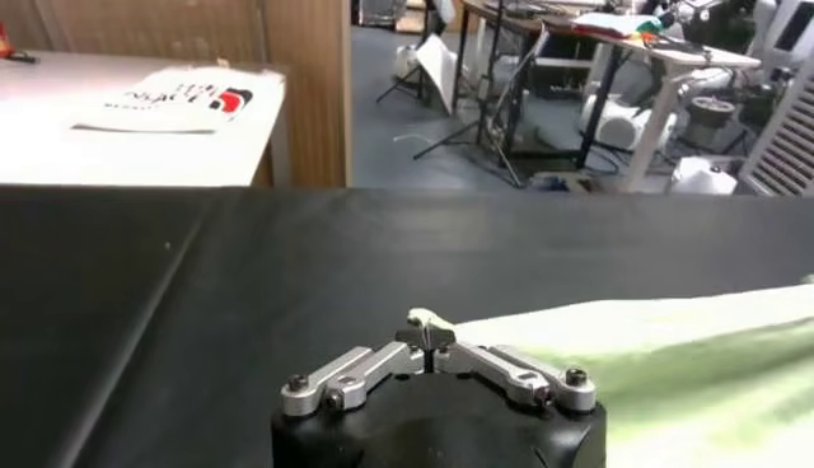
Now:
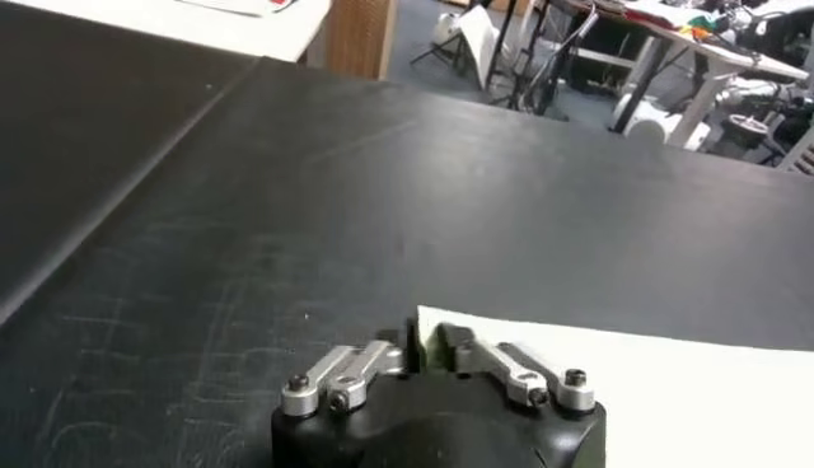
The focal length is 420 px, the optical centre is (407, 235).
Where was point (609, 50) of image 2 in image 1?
[565, 54]
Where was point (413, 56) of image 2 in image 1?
[378, 94]
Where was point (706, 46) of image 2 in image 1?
[658, 51]
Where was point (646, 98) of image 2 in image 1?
[610, 97]
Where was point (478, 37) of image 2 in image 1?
[437, 66]
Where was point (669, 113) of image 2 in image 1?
[635, 111]
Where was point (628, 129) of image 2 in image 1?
[599, 129]
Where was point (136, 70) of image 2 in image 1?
[91, 243]
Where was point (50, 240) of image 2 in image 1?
out of view
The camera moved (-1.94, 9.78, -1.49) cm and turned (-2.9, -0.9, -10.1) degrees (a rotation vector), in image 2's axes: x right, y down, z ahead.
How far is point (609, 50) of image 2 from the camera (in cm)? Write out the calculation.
Same point in image 1: (565, 54)
Lens distortion: small
Corrected for the turn = (565, 54) rotated by (2.9, 0.9, 10.1) degrees = (608, 59)
Disparity in y = 59 - 50 = 9 px, too small to triangulate
Estimated depth ~ 361.3 cm
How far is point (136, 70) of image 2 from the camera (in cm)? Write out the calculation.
Same point in image 1: (91, 243)
Lens distortion: small
Corrected for the turn = (91, 243) rotated by (2.9, 0.9, 10.1) degrees = (105, 167)
Disparity in y = 167 - 70 = 97 px
Pixels from centre = 167 - 235 = -68 px
Depth = (focal length * move down - pixels from centre * move ahead) / disparity = (420 * 9.78 - (-68) * (-1.49)) / 97 = (4107.6 - 101.32) / 97 = 4006.28 / 97 = 41.3 cm
